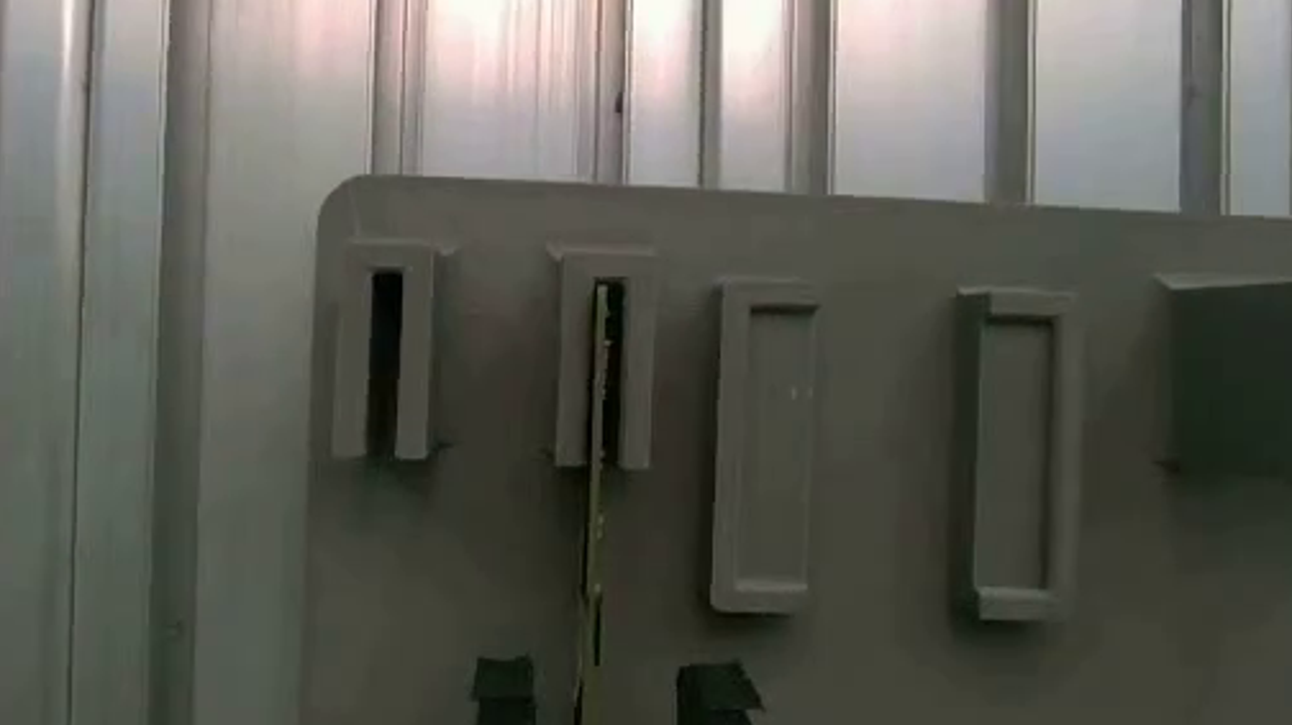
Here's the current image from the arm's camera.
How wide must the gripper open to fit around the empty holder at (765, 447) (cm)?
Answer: ~1.8 cm.
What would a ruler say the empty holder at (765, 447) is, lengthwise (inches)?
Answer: ~2.3 in.
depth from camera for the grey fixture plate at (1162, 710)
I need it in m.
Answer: ~0.189 m.
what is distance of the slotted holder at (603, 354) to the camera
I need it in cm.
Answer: ~16.6 cm.
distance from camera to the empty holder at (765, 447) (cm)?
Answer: ~18.0 cm.
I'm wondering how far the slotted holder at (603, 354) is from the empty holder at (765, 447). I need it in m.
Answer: ~0.037 m.
